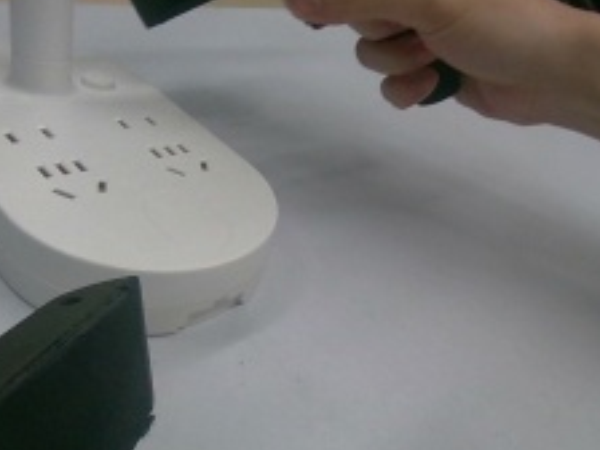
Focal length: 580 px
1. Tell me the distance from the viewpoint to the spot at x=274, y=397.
Estimated at 19.8 centimeters.
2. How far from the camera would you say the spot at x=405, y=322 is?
Roughly 24.6 centimeters.
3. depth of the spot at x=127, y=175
Somewhere near 23.0 centimeters.
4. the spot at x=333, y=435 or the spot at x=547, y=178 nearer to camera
That's the spot at x=333, y=435.
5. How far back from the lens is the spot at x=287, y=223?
The depth is 28.5 centimeters.
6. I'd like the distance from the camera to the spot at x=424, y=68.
It's about 28.0 centimeters away.
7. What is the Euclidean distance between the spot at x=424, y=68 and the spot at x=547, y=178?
Approximately 19.4 centimeters.
